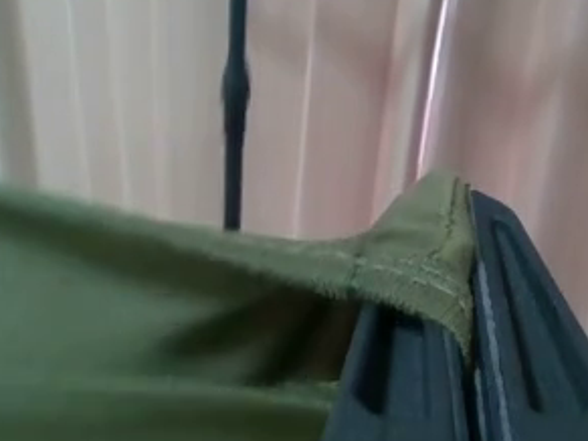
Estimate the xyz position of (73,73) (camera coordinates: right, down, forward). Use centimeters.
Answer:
(-40.6, -27.5, 132.7)

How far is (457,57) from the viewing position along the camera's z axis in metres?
0.822

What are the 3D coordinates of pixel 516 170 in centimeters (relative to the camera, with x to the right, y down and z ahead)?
(29.6, -6.6, 84.4)

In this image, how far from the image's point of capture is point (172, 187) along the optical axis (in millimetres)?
1276

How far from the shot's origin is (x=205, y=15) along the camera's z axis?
108.4 cm

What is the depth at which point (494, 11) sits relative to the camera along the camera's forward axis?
2.536ft

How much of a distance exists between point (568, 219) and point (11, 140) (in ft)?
4.120

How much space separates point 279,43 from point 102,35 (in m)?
0.398

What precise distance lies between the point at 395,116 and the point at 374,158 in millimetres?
71

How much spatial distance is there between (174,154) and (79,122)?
0.835 ft

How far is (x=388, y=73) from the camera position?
0.905 m

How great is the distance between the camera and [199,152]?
1.206m

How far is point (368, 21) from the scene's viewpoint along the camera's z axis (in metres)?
0.878

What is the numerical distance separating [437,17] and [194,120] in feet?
1.644

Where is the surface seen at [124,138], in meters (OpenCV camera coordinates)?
(-0.315, -0.154, 1.327)

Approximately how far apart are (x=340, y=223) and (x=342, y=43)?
0.916 feet

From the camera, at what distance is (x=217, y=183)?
3.975 feet

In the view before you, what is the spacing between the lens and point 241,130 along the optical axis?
3.565 feet
